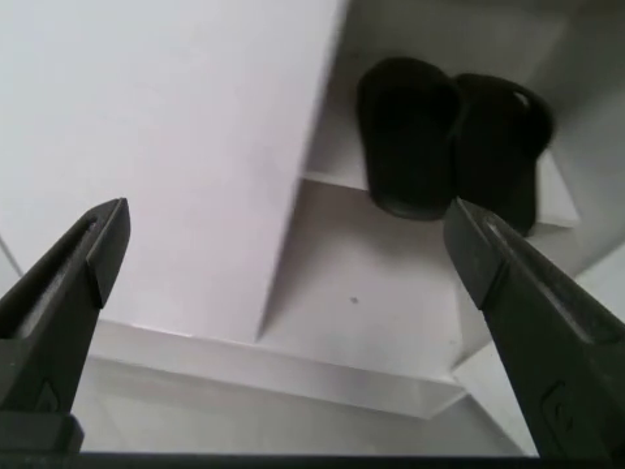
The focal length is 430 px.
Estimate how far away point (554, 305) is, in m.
0.082
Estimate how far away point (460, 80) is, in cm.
38.3
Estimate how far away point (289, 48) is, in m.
0.164
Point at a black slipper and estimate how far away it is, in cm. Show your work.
Pixel: (504, 132)
Endpoints: (454, 154), (539, 155)
Size in pixels = √((539 - 454)² + (155 - 154)²) = 85 px
Actual size ≈ 7.0 cm
Distance = focal length · actual size / size in pixels = 430 · 7.0 / 85 = 35.4 cm
